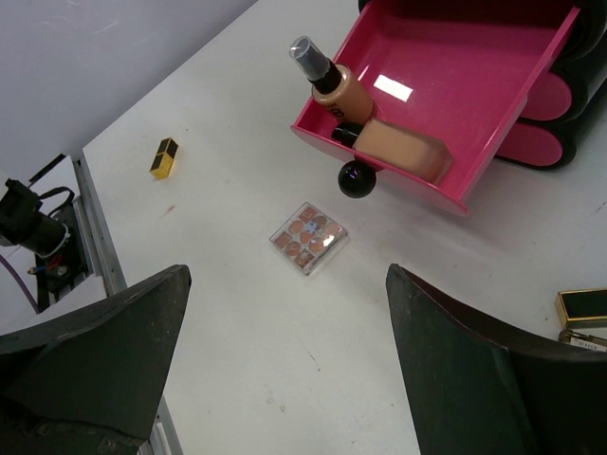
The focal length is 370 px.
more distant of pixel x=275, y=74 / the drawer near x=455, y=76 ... Pixel x=275, y=74
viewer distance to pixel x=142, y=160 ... 690 mm
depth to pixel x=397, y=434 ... 291 mm
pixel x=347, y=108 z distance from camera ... 305 mm
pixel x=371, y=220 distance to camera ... 408 mm
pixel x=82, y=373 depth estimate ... 78 mm
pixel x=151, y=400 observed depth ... 114 mm
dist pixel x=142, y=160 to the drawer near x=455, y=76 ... 578 mm
